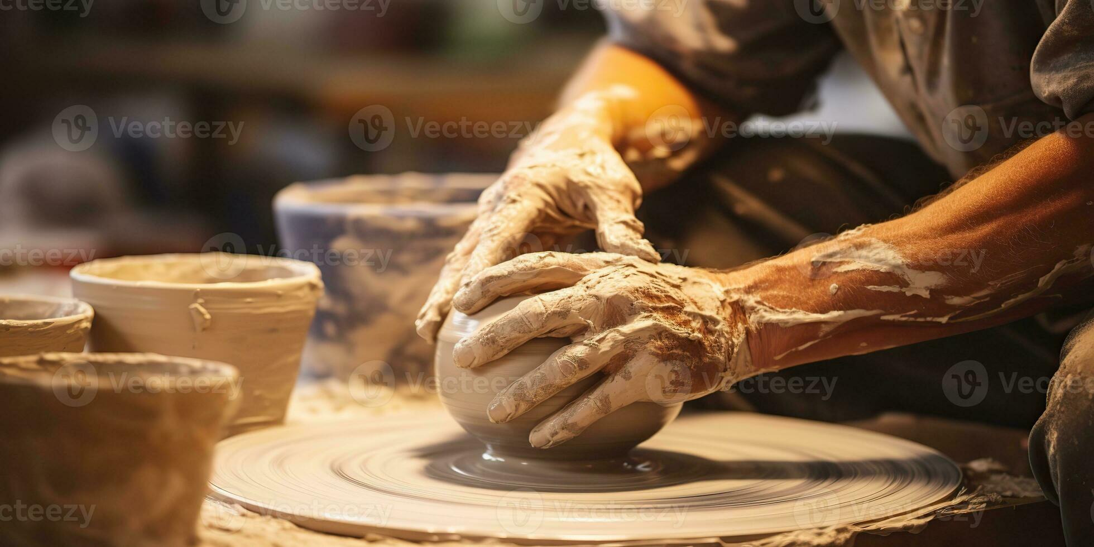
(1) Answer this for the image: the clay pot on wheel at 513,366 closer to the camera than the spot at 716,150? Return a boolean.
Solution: True
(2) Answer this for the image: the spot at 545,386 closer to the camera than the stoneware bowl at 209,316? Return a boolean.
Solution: True
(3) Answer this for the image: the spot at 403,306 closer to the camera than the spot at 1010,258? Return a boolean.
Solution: False
